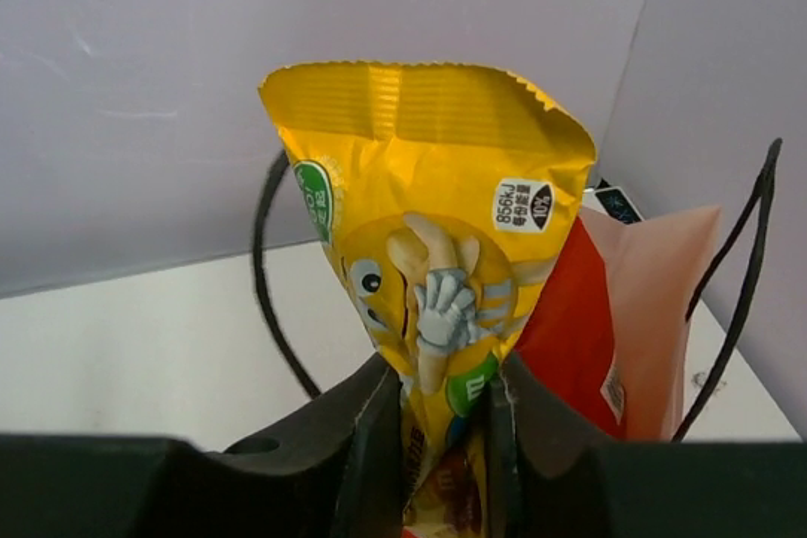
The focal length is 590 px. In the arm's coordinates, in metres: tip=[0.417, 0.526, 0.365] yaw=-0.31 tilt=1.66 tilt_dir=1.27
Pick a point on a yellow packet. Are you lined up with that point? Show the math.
Yellow packet: pixel (431, 298)
Spot straight below the gripper: below the image
Gap right in the image ≈ -0.005 m
Gap up in the image ≈ -0.027 m (measured in the arm's xy plane; from this camera angle, the point appears above the landing spot)
Image right, in the arm's axes = (cos(yaw), sin(yaw)) = (cos(-0.31), sin(-0.31)) = (0.952, -0.305)
Image up, in the arm's axes = (-sin(yaw), cos(yaw)) = (0.305, 0.952)
Move = gap right × image right + gap up × image up = -0.005 × (0.952, -0.305) + (-0.027) × (0.305, 0.952) = (-0.013, -0.024) m
Goal = tip + move = (0.417, 0.526) + (-0.013, -0.024) = (0.404, 0.502) m
Distance to move = √((-0.013)² + (-0.024)²) = 0.027 m
Lined up (within 0.02 m)? 0.027 ≥ 0.02, so no
